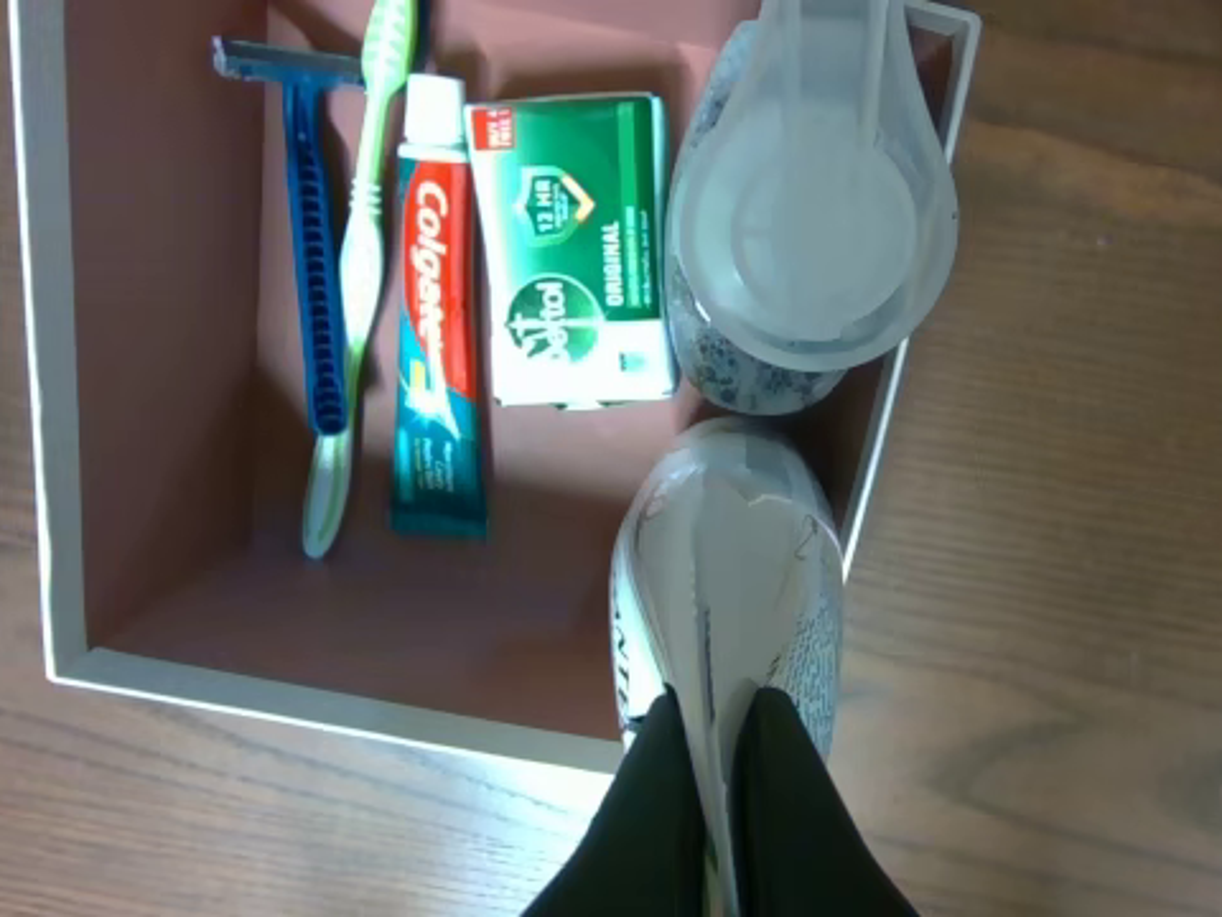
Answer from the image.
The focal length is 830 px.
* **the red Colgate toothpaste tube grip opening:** 2.4 cm.
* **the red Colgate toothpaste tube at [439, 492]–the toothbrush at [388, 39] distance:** 13.8 cm.
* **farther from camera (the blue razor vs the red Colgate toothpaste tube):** The red Colgate toothpaste tube.
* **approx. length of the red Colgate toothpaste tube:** 14.4 cm.
